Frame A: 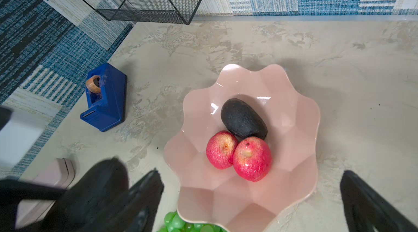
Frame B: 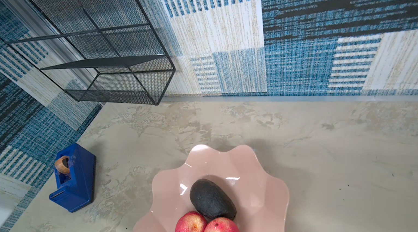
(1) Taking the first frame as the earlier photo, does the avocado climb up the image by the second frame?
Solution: no
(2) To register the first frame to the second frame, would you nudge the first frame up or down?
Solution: down
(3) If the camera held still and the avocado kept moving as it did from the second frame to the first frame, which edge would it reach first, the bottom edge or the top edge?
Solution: the top edge
